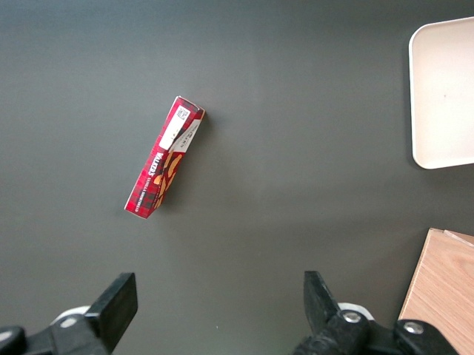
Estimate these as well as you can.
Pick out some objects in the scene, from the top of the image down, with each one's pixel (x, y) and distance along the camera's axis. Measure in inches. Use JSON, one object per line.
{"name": "white plastic tray", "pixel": [441, 54], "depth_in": 20.7}
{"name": "red cookie box", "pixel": [184, 118], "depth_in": 17.5}

